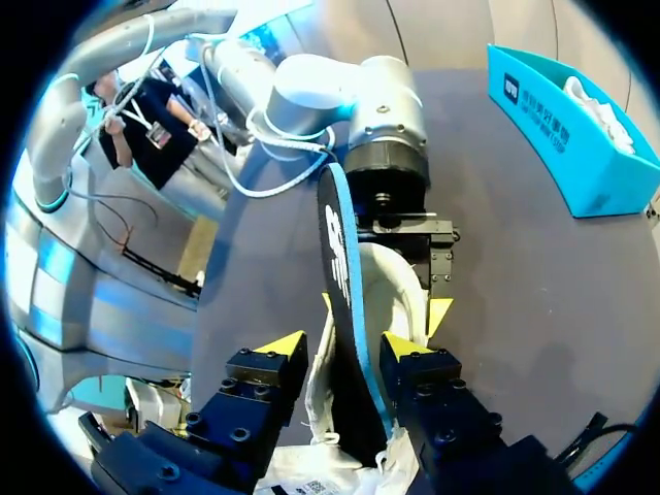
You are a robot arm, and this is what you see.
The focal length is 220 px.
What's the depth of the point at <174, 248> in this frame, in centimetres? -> 174.5 cm.
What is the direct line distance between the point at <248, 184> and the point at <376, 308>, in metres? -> 0.429 m.
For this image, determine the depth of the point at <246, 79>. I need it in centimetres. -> 24.9 cm.
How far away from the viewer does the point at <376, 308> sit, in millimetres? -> 145 mm.
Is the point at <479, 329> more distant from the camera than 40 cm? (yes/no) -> No.
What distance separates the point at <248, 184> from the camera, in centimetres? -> 44.1 cm.
